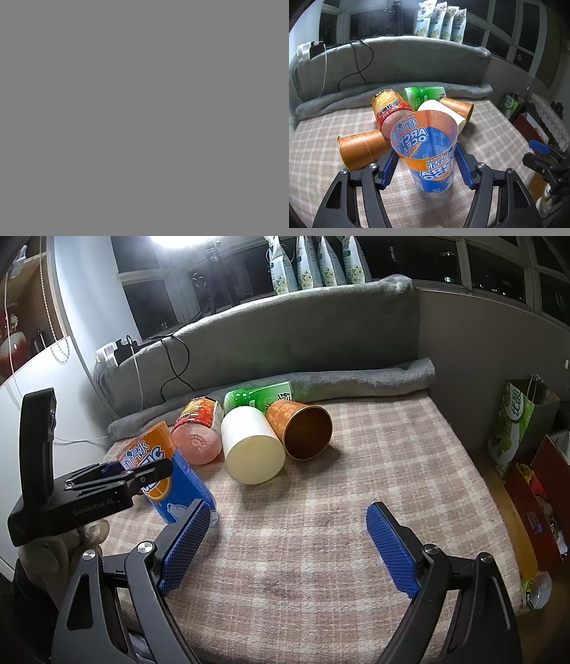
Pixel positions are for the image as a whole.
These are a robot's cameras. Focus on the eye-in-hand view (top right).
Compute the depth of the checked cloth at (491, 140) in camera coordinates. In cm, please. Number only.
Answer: 25.9
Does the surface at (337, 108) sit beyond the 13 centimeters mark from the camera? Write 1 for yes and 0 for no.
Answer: 1
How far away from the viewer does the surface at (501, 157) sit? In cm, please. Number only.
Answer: 21.6
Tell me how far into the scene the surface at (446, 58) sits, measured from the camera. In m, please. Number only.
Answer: 0.323
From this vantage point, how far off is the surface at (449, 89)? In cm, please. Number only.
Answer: 34.9
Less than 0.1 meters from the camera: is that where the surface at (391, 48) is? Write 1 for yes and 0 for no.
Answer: 0
